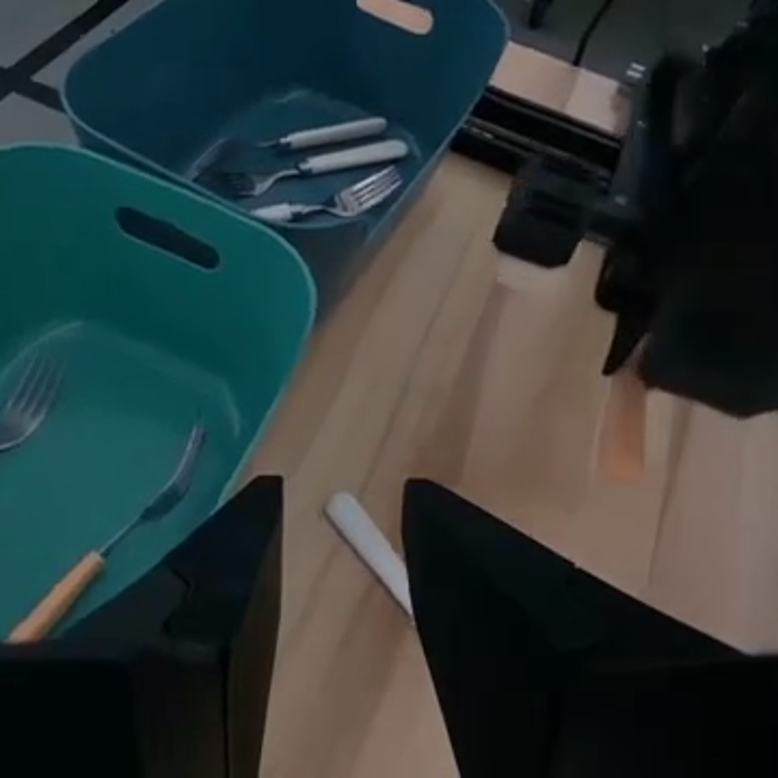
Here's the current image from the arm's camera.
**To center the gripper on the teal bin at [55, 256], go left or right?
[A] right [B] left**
B

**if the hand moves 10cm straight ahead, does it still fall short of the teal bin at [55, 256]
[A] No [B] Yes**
B

